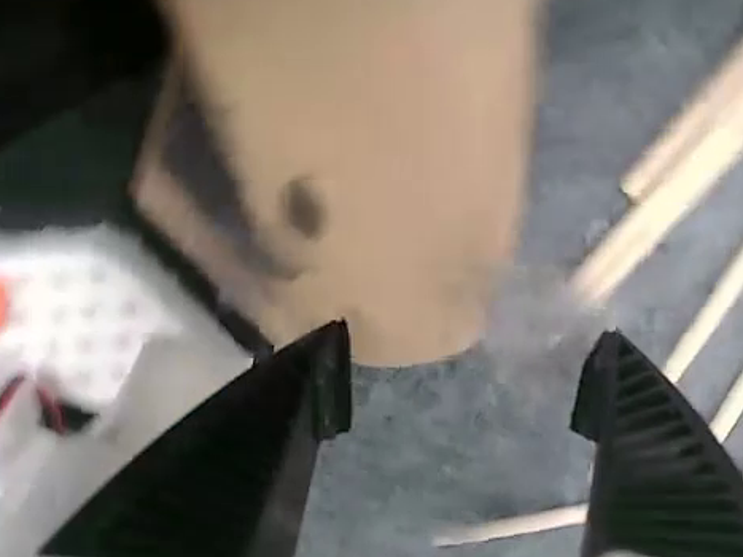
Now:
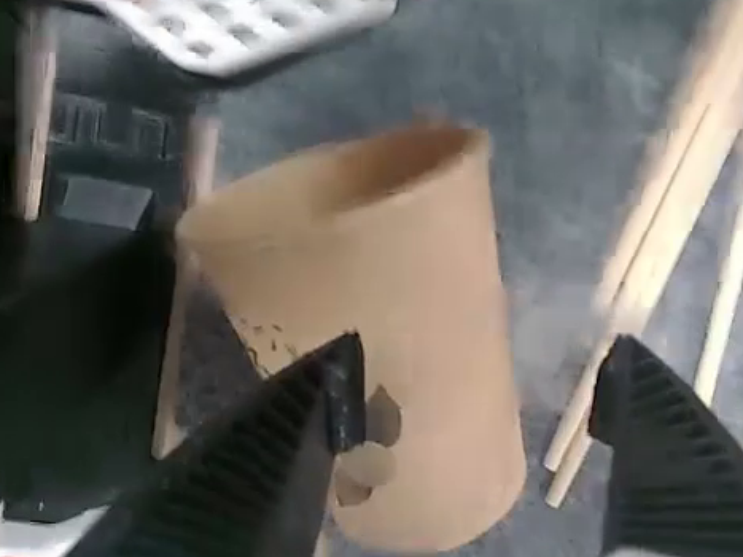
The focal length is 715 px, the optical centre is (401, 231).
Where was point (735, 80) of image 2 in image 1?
out of view
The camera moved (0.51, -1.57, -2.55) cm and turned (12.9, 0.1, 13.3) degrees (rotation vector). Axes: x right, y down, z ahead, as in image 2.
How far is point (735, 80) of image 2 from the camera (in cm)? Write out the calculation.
Match in image 1: out of view, so can't triangulate
Estimated depth ≈ 21.6 cm
